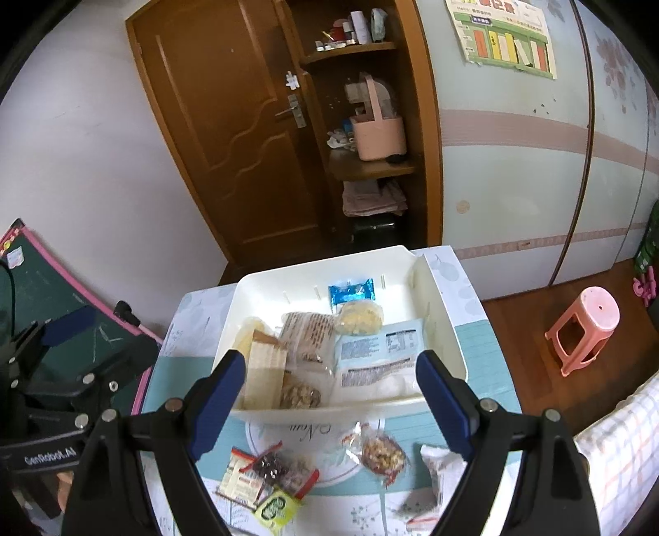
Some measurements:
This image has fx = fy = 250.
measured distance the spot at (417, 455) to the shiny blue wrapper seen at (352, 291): 274 millimeters
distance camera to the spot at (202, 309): 531 millimeters
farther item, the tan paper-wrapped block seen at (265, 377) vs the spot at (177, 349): the spot at (177, 349)
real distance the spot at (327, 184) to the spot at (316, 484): 1375 millimeters
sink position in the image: no sink in view
